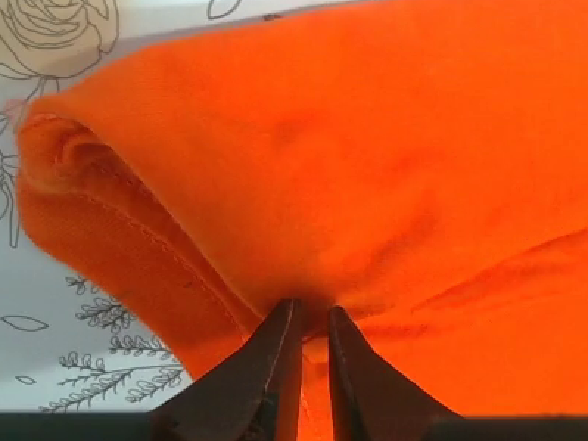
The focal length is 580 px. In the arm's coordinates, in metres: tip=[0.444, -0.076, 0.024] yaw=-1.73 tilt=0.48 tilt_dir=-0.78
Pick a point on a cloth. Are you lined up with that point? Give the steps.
Cloth: pixel (535, 174)
Going straight down, the gripper lands at: (310, 315)
Offset right in the image ≈ 0.061 m
Offset up in the image ≈ 0.032 m
Image right, in the arm's axes = (cos(yaw), sin(yaw)) = (cos(-1.73), sin(-1.73)) = (-0.159, -0.987)
Image up, in the arm's axes = (-sin(yaw), cos(yaw)) = (0.987, -0.159)
Move = offset right × image right + offset up × image up = 0.061 × (-0.159, -0.987) + 0.032 × (0.987, -0.159) = (0.022, -0.065) m
Target = tip + move = (0.444, -0.076) + (0.022, -0.065) = (0.466, -0.141) m
Distance to move = √(0.022² + (-0.065)²) = 0.069 m
Lined up (within 0.02 m)? 0.069 ≥ 0.02, so no
